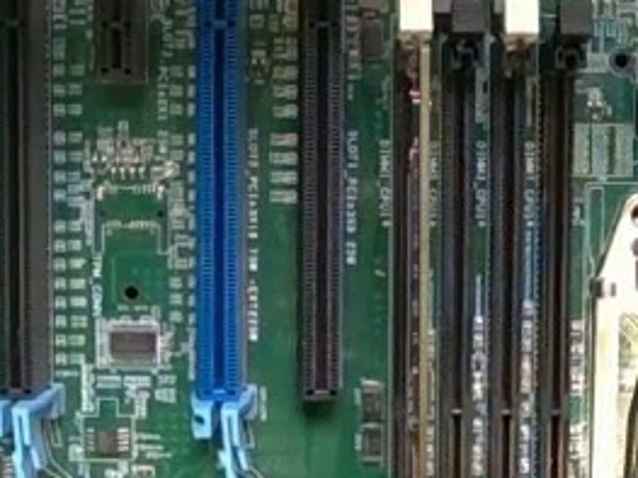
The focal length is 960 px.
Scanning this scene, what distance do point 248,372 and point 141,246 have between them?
0.114 ft

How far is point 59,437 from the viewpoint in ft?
0.68

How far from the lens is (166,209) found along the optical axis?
202 millimetres

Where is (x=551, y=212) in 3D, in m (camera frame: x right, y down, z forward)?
(0.049, -0.006, 0.198)

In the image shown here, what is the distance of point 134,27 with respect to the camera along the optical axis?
0.19 m

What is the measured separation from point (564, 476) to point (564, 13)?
0.10 metres

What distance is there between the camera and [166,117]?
7.86 inches

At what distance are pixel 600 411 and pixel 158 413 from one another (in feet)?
0.31

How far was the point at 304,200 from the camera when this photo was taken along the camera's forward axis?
0.649 feet

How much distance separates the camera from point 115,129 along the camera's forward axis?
0.656ft

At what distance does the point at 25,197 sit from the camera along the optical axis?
200mm

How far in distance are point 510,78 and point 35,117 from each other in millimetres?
99

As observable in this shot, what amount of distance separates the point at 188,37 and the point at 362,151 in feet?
0.14

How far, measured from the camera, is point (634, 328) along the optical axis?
0.660 ft

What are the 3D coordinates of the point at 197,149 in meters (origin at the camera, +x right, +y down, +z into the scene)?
(-0.024, -0.018, 0.193)

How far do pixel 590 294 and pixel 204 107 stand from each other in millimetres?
89

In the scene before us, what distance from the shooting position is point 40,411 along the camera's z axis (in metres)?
0.20

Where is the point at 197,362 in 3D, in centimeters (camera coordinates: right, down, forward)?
(-2.4, 2.5, 19.7)
